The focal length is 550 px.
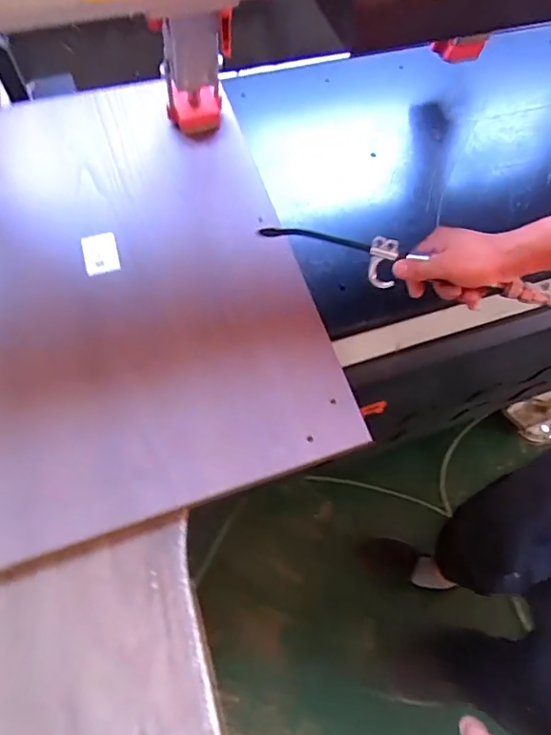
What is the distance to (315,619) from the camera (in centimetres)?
131.8

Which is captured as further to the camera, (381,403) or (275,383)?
(381,403)

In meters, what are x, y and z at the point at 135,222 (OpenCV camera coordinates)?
(-0.188, -0.205, 0.755)

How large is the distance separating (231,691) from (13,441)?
88.0 centimetres

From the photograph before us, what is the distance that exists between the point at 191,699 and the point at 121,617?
9.8 centimetres

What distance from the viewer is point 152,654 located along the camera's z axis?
1.776 feet

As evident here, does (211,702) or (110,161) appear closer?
(211,702)

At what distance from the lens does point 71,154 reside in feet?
2.622

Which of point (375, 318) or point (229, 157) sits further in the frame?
point (229, 157)

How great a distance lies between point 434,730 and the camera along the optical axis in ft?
4.017

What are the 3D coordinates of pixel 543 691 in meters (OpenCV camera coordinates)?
(0.307, 0.362, 0.633)

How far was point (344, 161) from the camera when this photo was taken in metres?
1.189

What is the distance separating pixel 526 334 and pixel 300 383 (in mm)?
495

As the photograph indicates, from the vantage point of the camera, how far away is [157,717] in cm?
52.2

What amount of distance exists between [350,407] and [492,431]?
1.017 metres

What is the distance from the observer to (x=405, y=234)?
79.7 cm

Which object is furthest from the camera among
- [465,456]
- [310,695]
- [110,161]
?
[465,456]

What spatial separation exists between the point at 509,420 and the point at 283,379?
3.490ft

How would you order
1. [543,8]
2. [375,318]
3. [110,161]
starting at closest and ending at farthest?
[543,8] < [375,318] < [110,161]

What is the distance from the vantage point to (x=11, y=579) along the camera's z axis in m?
0.573

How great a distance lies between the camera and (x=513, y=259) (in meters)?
0.514

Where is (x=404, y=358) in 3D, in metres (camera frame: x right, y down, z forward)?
(0.209, -0.018, 0.854)

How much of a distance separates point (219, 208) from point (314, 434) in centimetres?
36.5
